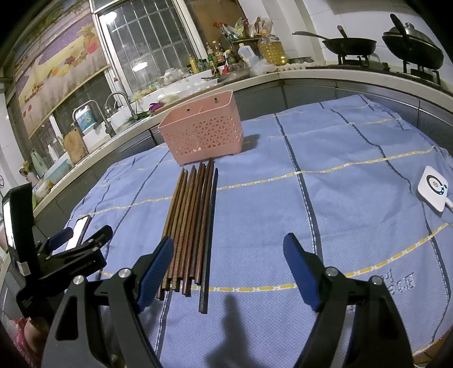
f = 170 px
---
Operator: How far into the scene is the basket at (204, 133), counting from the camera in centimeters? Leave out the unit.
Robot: 32.4
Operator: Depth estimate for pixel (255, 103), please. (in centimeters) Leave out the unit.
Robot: 82.5
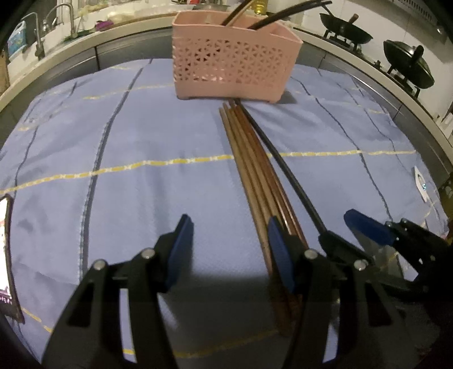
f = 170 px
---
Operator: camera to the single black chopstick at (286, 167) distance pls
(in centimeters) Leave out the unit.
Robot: 16.5
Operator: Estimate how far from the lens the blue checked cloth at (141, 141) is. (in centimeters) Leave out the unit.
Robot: 15.8
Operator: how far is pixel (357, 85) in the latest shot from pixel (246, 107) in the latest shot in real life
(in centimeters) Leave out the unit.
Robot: 55.7
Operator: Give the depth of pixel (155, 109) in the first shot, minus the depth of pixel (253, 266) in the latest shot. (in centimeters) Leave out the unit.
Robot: 81.6
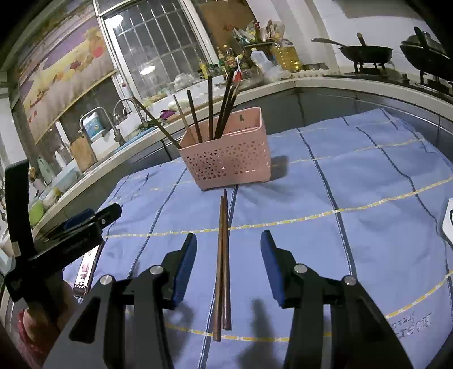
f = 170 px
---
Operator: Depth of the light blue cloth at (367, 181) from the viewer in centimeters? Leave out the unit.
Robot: 21.9
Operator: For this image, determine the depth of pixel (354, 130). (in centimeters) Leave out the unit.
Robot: 34.0
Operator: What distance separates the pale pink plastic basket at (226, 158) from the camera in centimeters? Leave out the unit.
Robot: 30.2
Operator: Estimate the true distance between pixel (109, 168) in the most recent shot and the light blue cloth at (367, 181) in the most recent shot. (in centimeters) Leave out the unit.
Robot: 92.2
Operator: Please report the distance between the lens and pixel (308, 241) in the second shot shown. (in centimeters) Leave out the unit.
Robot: 13.0
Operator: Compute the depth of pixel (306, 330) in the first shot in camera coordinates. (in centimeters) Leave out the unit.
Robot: 10.2
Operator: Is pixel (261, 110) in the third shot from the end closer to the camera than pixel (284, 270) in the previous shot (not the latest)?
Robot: no
